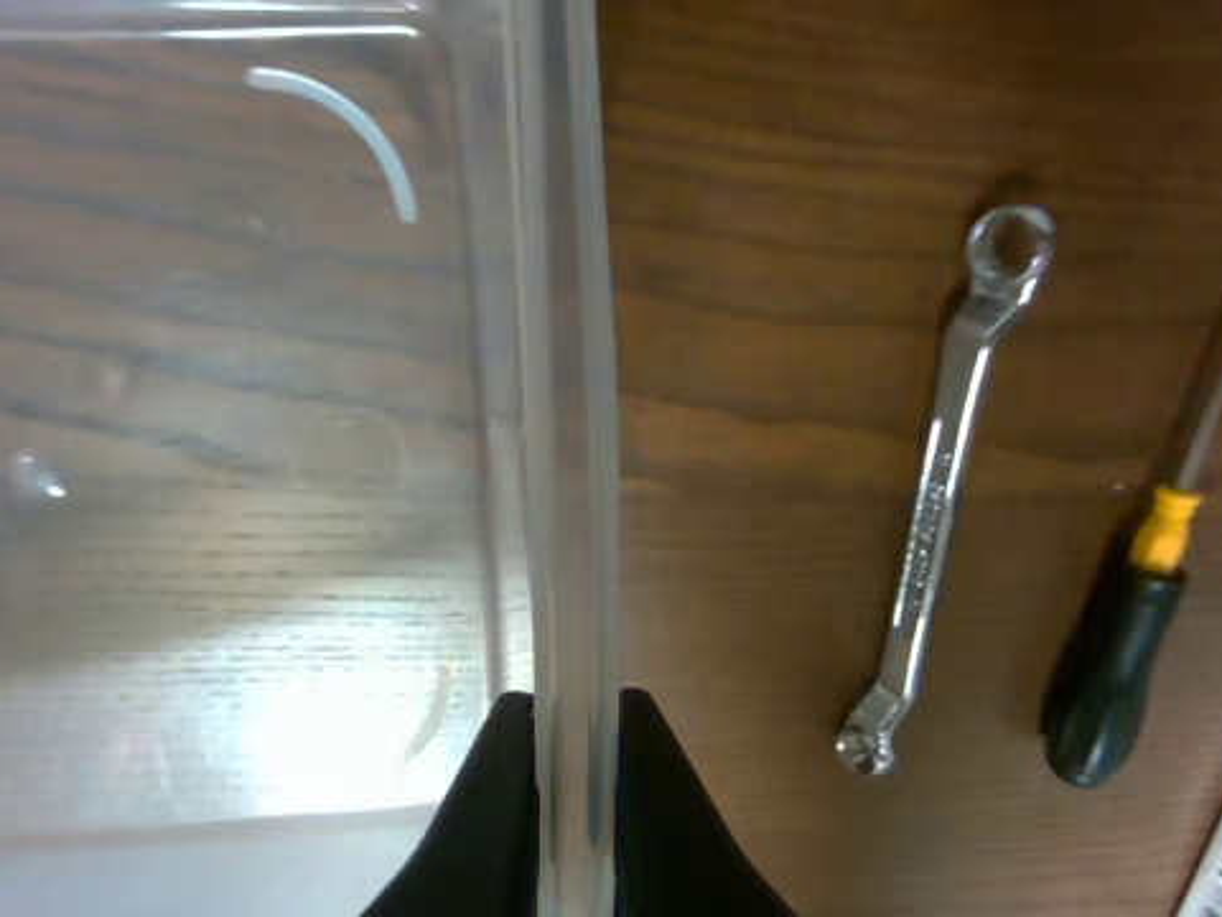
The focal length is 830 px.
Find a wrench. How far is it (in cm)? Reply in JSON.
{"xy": [1001, 284], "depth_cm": 20.0}
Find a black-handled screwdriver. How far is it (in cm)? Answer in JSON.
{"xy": [1108, 663], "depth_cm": 23.9}
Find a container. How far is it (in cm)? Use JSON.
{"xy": [187, 449], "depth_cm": 18.7}
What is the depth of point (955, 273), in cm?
20.0
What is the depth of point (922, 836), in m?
0.278
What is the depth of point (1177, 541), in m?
0.228
